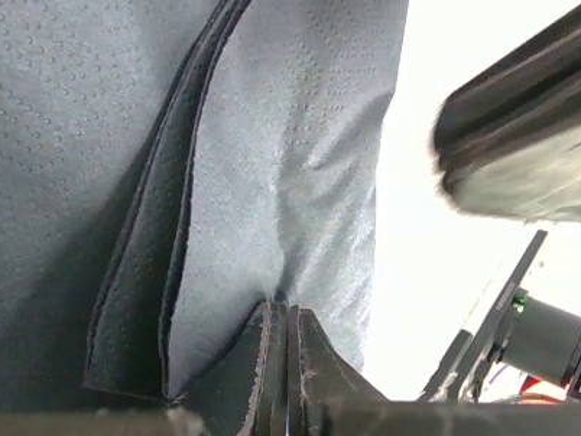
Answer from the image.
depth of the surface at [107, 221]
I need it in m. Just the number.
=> 0.097
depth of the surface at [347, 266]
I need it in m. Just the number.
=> 0.174
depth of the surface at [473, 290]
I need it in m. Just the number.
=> 0.380
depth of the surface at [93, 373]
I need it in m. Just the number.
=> 0.103
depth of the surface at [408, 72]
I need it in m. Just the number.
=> 0.175
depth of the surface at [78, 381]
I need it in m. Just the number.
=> 0.102
